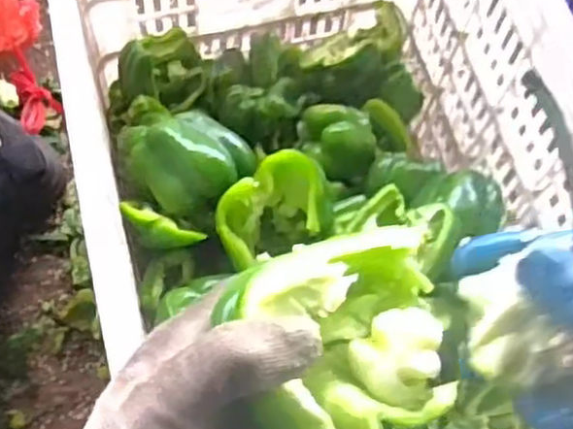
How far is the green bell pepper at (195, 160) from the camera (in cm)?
64.5
